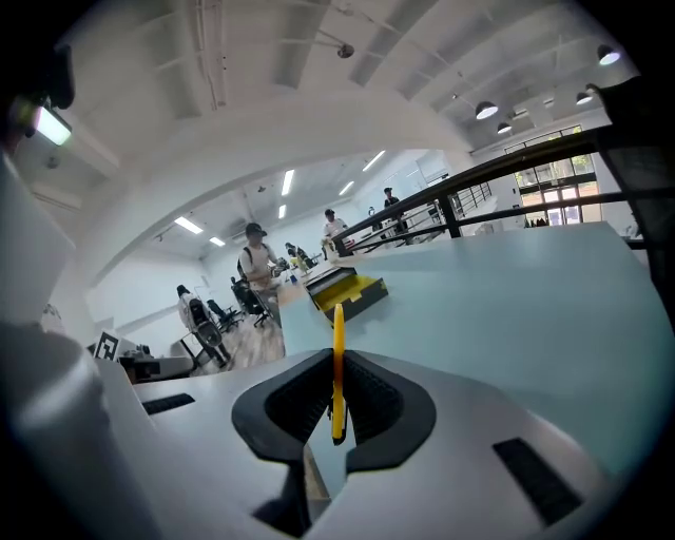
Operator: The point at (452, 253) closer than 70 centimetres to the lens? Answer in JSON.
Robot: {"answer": true}
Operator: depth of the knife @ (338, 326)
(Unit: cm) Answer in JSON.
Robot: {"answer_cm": 10.7}
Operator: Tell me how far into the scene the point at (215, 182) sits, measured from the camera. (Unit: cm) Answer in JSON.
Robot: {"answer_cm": 139.8}
